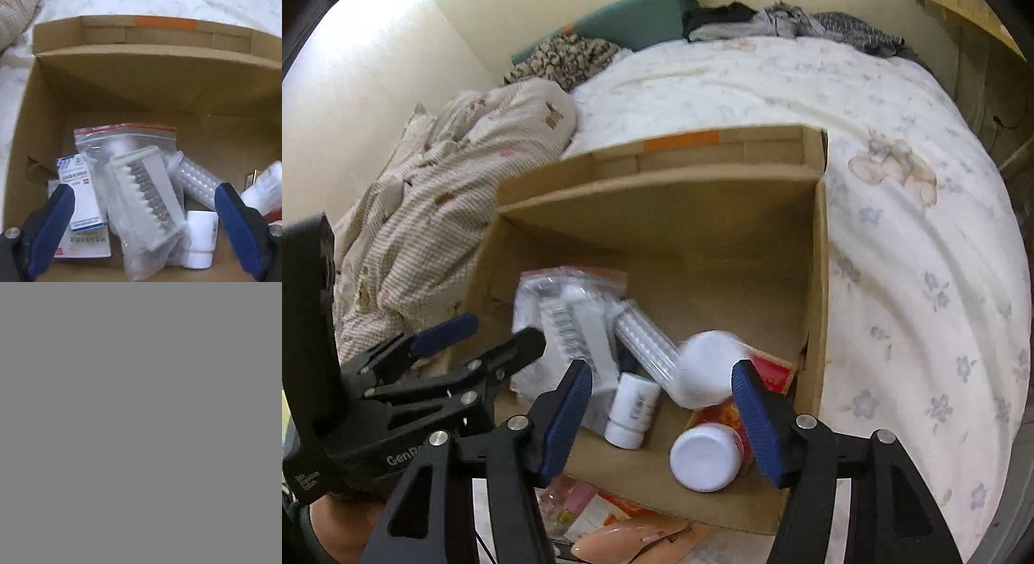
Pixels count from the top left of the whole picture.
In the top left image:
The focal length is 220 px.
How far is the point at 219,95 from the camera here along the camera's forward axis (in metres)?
0.217

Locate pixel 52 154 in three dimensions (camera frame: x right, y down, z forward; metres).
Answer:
(-0.089, 0.014, 0.209)

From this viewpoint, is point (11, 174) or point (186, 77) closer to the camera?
point (11, 174)

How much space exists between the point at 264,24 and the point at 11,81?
0.498 m

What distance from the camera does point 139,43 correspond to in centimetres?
31.5

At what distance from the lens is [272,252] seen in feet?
0.205

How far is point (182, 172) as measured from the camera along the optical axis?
0.676 feet

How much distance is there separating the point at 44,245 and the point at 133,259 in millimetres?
102

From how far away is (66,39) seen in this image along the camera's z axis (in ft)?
0.760

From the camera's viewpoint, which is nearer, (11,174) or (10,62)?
(11,174)

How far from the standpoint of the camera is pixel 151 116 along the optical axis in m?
0.255

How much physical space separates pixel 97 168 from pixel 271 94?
0.635 feet

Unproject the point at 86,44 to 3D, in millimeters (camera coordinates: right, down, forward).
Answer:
(-85, -149, 313)

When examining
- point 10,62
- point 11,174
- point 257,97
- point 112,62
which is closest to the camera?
point 11,174

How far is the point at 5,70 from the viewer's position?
0.942 feet

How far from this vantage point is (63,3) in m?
0.376

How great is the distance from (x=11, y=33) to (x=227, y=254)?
16.75 inches
